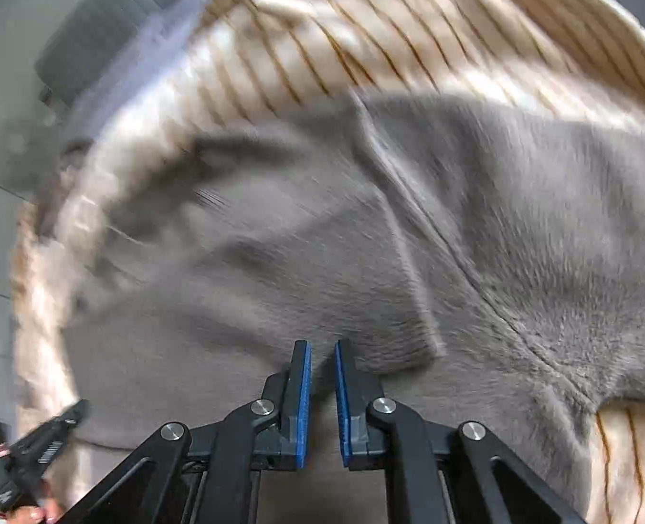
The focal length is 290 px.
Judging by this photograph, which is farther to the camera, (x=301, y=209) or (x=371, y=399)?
(x=301, y=209)

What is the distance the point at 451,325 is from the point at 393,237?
1.77 inches

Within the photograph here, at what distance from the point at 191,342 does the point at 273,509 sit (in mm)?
102

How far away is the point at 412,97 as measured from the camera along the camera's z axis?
0.135 metres

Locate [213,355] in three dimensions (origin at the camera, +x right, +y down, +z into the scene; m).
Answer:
(-0.058, 0.049, 0.144)

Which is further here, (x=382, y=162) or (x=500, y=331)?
(x=382, y=162)

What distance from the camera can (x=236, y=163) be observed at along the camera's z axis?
7.07 inches

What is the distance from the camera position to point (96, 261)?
0.250m

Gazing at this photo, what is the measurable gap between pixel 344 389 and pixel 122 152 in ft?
0.898

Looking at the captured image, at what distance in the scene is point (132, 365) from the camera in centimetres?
17.2

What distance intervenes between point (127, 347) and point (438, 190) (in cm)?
22.8

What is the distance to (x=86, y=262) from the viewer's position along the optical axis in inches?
10.24

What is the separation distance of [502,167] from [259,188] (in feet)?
0.422

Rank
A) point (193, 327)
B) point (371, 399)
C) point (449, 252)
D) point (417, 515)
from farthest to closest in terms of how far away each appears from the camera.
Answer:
point (193, 327)
point (449, 252)
point (371, 399)
point (417, 515)

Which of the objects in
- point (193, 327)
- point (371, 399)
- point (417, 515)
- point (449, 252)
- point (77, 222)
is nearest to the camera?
point (417, 515)

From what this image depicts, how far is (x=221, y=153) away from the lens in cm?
18.1

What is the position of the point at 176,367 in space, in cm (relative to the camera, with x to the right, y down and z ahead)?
(-8.7, 6.1, 15.1)

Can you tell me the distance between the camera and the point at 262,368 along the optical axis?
131 mm

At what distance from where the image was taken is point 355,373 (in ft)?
0.297

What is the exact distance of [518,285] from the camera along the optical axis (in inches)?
3.89

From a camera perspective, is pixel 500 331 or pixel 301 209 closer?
pixel 500 331

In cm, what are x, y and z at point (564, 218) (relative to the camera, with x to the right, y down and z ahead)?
(10.2, -2.0, 9.3)

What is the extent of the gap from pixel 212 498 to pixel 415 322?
0.091m
